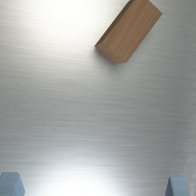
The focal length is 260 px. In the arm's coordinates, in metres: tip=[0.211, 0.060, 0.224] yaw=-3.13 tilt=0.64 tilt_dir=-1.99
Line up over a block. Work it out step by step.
Block: pixel (128, 30)
Where the gripper would land if lowered vertically: (56, 110)
Offset right in the picture ≈ 0.094 m
Offset up in the picture ≈ 0.121 m
Picture right, in the arm's axes = (cos(yaw), sin(yaw)) = (cos(-3.13), sin(-3.13)) = (-1.000, -0.012)
Picture up, in the arm's axes = (-sin(yaw), cos(yaw)) = (0.012, -1.000)
Move = offset right * picture right + offset up * picture up = 0.094 * (-1.000, -0.012) + 0.121 * (0.012, -1.000) = (-0.093, -0.122) m
Goal = tip + move = (0.211, 0.060) + (-0.093, -0.122) = (0.118, -0.062) m
Length of the move = sqrt((-0.093)^2 + (-0.122)^2) = 0.153 m
Already lined up (within 0.02 m)? 0.153 >= 0.02, so no
